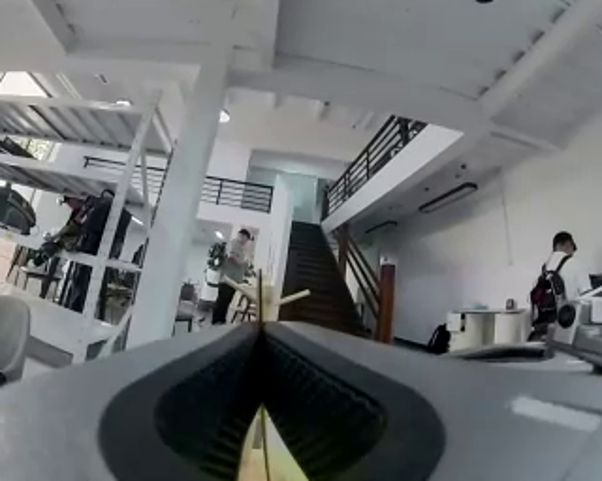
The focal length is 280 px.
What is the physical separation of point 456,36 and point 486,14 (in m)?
0.317

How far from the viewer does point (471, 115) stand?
8.534 feet

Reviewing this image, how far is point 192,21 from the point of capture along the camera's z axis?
6.149 feet

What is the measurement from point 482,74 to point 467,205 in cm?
281.0

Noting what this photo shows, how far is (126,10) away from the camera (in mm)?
1678

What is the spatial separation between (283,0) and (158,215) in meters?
1.885

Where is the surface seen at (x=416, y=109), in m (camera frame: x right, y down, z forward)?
(1.155, -1.222, 2.502)

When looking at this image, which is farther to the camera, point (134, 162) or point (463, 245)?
point (463, 245)

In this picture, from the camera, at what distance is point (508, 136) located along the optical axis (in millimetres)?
2973

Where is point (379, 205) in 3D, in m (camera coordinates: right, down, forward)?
(1.520, -0.648, 5.459)

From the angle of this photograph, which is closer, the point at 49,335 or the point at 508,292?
the point at 49,335

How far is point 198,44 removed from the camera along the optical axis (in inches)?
83.07

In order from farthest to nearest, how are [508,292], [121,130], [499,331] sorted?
[508,292], [499,331], [121,130]

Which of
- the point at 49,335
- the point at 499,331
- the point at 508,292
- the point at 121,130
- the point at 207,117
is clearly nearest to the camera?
the point at 49,335

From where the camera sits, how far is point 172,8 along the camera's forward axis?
1721 mm

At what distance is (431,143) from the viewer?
11.121 ft

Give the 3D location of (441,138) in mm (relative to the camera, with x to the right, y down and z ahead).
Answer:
(1739, -1186, 3186)

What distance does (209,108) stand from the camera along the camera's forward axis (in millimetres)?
1980

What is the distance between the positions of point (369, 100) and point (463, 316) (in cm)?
314.2

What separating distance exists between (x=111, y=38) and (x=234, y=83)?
1.412 meters

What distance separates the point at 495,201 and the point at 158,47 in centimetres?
492.5

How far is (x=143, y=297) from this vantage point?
5.312 ft

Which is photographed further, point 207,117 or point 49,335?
point 207,117
